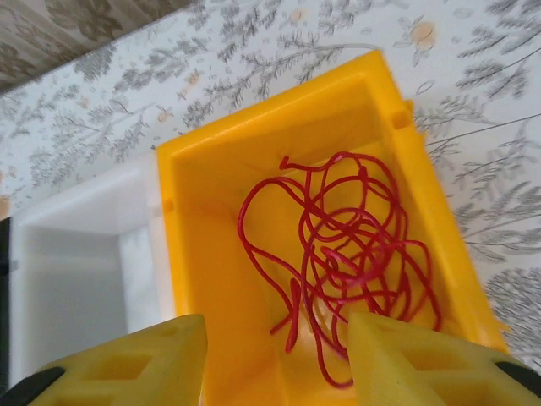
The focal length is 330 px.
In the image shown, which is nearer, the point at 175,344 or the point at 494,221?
the point at 175,344

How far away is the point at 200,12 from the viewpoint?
28.9cm

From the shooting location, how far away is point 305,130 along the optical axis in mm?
165

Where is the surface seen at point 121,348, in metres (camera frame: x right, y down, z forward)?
(-0.033, 0.032, 0.071)

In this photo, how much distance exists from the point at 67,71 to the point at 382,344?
0.410 metres

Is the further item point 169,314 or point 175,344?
point 169,314

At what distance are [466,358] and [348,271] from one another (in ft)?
0.417

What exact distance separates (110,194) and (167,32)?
186 mm

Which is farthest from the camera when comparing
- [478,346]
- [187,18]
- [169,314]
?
[187,18]

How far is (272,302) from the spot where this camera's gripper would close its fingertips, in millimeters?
120

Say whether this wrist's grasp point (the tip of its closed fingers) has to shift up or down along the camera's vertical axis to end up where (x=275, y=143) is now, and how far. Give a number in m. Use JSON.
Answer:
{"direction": "up", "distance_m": 0.066}

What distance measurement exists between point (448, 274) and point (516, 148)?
0.112 meters

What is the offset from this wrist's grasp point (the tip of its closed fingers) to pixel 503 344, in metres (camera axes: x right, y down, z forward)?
(0.072, 0.010, 0.011)

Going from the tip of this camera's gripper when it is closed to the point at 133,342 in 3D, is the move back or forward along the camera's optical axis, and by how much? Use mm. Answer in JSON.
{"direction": "back", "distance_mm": 20}

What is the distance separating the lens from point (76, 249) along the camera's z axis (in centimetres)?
23.6

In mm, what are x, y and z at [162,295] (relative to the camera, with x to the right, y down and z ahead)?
(-52, 44, 156)

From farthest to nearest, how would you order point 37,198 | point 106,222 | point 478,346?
point 37,198 > point 106,222 > point 478,346

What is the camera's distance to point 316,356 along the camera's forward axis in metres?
0.195

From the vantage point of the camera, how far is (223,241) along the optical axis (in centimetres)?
19.2

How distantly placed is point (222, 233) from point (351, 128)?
0.094 metres

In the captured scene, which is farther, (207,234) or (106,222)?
(106,222)

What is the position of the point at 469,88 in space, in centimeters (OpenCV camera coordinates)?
(11.6, -6.8, 19.3)

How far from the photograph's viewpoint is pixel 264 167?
19.9 centimetres

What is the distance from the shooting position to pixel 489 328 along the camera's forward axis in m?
0.106

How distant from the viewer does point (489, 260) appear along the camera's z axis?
174 mm

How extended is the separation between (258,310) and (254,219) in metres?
0.059

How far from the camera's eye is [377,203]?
7.73 inches
